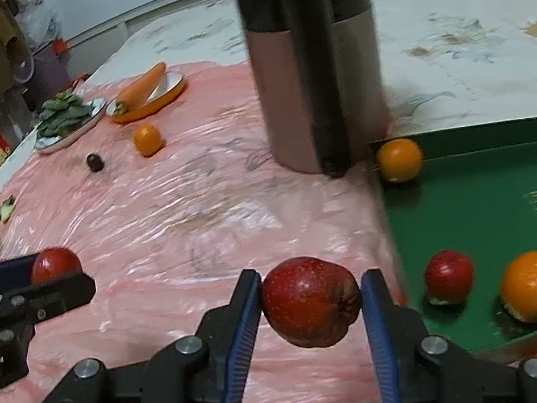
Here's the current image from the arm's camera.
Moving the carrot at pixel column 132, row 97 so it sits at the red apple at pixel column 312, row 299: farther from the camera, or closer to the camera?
closer

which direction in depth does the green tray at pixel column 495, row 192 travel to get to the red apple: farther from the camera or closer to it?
closer

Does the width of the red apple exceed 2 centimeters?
yes

